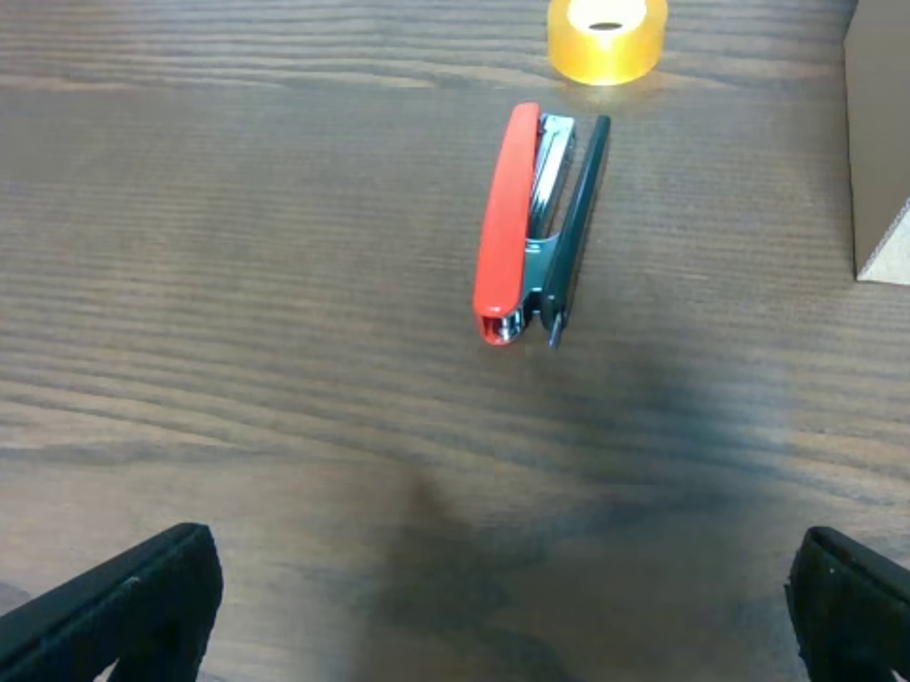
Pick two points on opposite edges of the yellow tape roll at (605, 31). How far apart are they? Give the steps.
True span: about 5.0 cm
Opposite edges: (548, 42), (662, 42)
Span in pixels = 662 - 548 = 114 px
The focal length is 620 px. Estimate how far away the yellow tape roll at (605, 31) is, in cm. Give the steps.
Depth = focal length * true span / span in pixels = 620 * 5.0 / 114 = 27.2 cm
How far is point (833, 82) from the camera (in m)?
0.260
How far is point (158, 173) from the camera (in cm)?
27.6
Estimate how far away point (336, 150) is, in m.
0.271
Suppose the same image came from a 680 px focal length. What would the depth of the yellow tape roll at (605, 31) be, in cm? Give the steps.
Depth = focal length * true span / span in pixels = 680 * 5.0 / 114 = 29.8 cm
